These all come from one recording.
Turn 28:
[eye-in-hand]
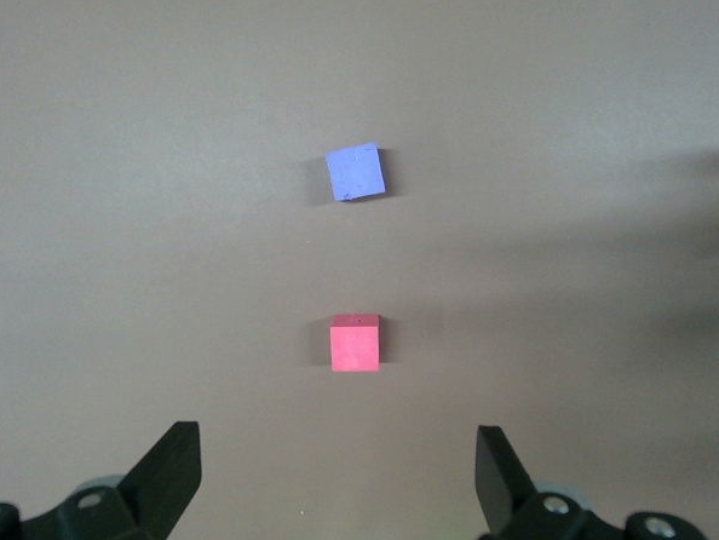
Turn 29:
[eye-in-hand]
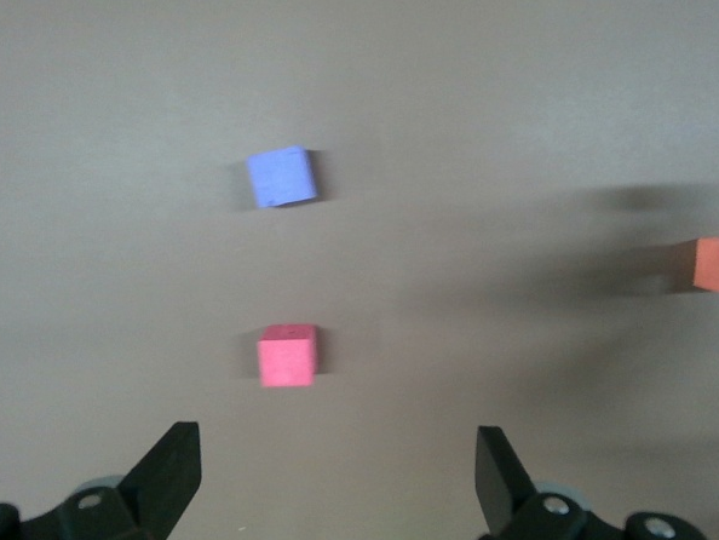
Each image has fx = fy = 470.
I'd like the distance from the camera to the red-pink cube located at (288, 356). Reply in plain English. I'd estimate 0.563 metres.
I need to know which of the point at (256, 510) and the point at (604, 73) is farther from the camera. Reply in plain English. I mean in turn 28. The point at (256, 510) is the more distant one.
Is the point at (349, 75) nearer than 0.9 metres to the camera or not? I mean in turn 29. Yes
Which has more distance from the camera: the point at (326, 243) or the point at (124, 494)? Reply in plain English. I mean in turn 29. The point at (326, 243) is further away.
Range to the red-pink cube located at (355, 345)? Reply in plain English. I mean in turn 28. About 0.592 metres from the camera.
